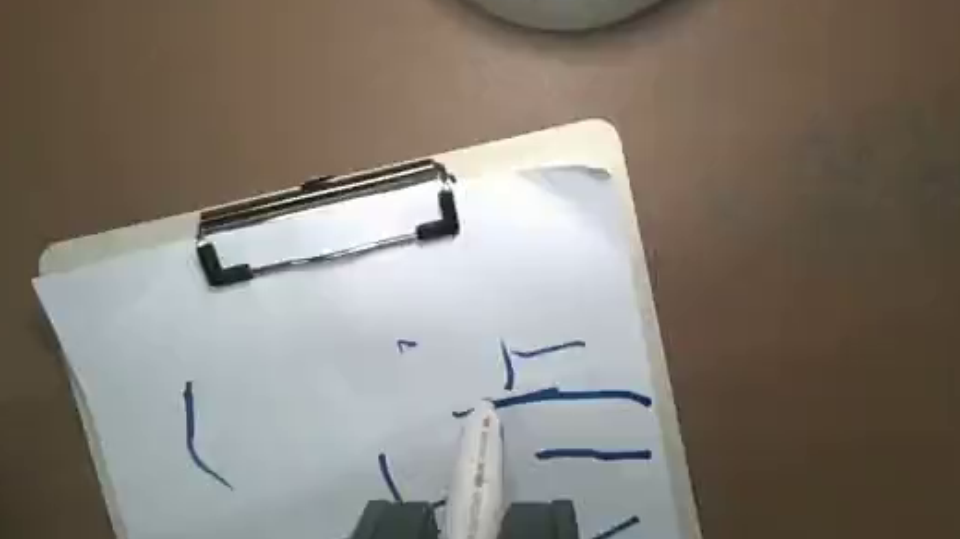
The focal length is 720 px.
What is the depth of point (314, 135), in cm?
26.3
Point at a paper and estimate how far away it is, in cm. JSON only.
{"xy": [259, 408], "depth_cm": 27.0}
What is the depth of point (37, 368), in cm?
27.2
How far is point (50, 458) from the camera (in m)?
0.276
